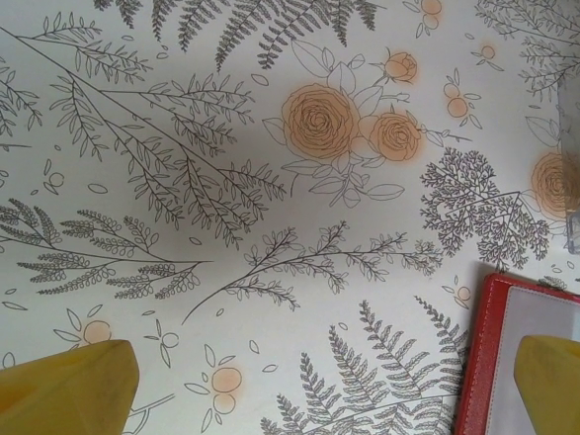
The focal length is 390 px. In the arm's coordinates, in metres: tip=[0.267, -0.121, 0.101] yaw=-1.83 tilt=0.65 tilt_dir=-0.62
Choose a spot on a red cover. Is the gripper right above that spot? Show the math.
Red cover: at (470, 425)
Spot straight below the gripper: (275, 316)
Offset right in the image ≈ 0.096 m
Offset up in the image ≈ -0.055 m
Image right, in the arm's axes = (cos(yaw), sin(yaw)) = (cos(-1.83), sin(-1.83)) = (-0.256, -0.967)
Image up, in the arm's axes = (-sin(yaw), cos(yaw)) = (0.967, -0.256)
Move = offset right * image right + offset up * image up = 0.096 * (-0.256, -0.967) + (-0.055) * (0.967, -0.256) = (-0.078, -0.079) m
Target = tip + move = (0.267, -0.121) + (-0.078, -0.079) = (0.189, -0.200) m
Distance to move = sqrt((-0.078)^2 + (-0.079)^2) = 0.111 m
Lined up (within 0.02 m)? 0.111 >= 0.02, so no
